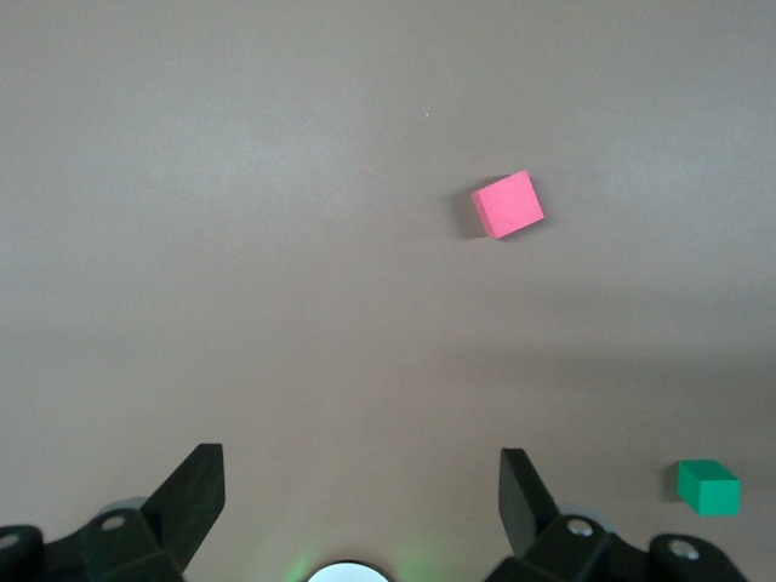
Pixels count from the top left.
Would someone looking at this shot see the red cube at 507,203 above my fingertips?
yes
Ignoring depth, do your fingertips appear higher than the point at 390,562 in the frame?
yes
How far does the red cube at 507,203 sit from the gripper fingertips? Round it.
43 centimetres
